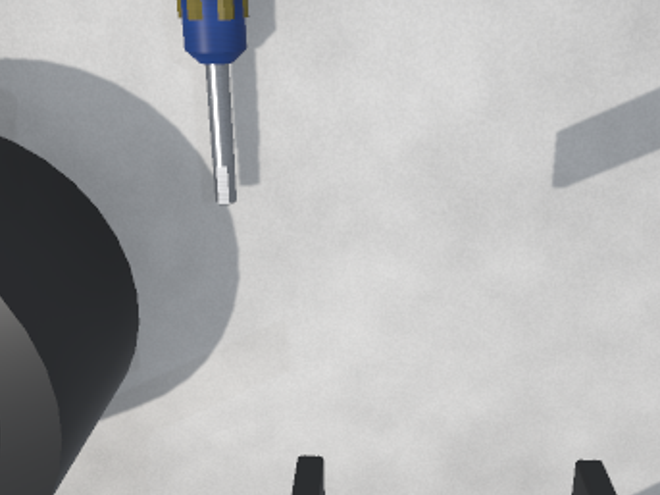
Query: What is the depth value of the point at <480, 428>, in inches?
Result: Roughly 7.8 in from the viewpoint.
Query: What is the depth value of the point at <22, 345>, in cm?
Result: Approximately 13.8 cm.
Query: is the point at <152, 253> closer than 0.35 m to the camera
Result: yep
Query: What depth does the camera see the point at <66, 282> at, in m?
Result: I'd say 0.154 m.
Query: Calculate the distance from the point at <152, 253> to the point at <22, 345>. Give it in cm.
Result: About 4.9 cm.
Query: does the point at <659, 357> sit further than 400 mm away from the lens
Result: nope
